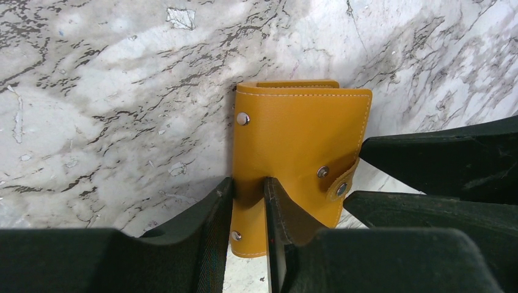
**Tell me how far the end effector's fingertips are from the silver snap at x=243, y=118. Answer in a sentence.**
It measures 0.040 meters.

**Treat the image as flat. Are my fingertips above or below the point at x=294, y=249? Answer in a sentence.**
The fingertips appear above the point at x=294, y=249 in the image.

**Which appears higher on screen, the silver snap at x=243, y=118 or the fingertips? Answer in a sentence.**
In the camera image, the silver snap at x=243, y=118 appears higher than the fingertips.

